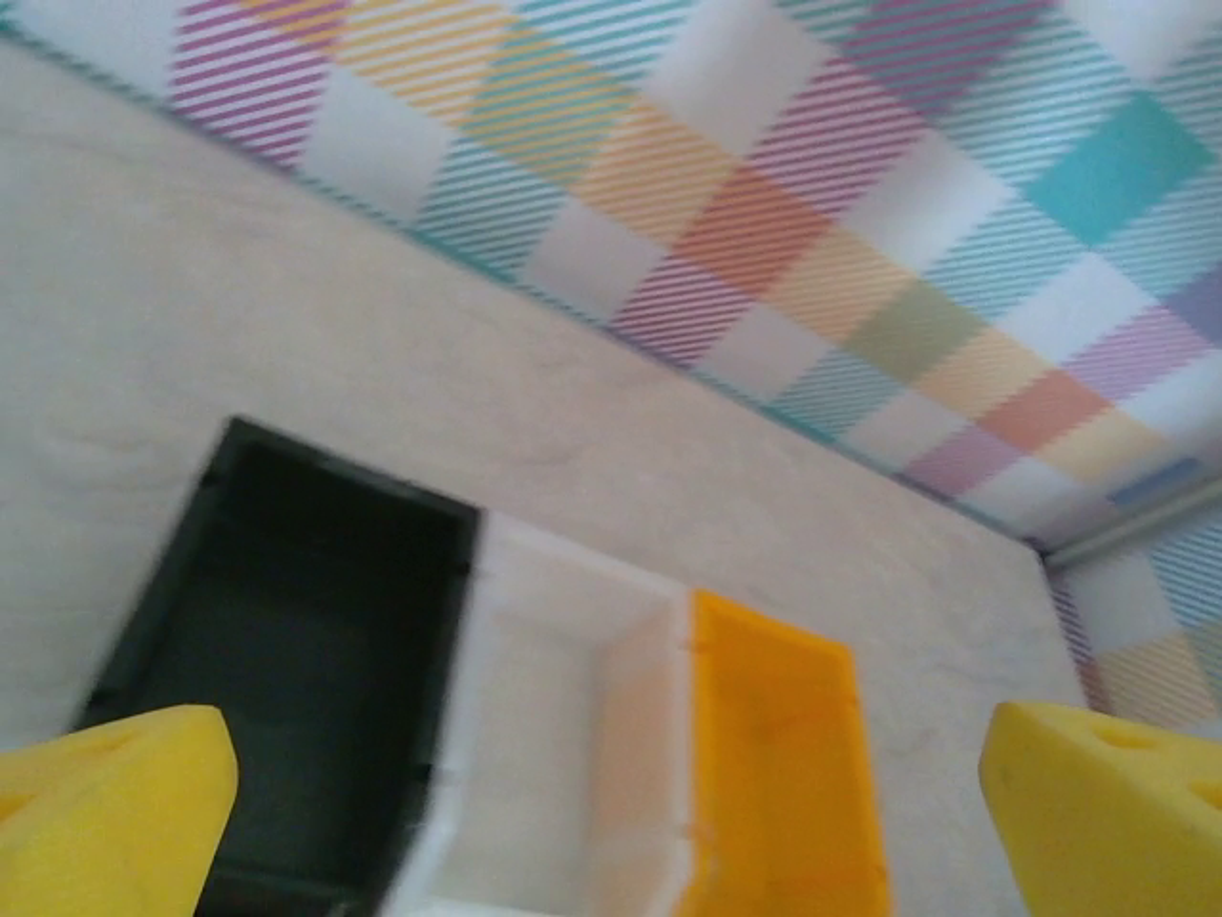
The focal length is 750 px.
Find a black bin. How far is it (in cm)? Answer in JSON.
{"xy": [287, 650], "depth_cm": 35.1}
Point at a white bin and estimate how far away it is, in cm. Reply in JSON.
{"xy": [554, 746], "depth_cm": 39.8}
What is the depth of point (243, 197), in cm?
48.3
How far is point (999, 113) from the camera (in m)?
0.48
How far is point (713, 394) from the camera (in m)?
0.65
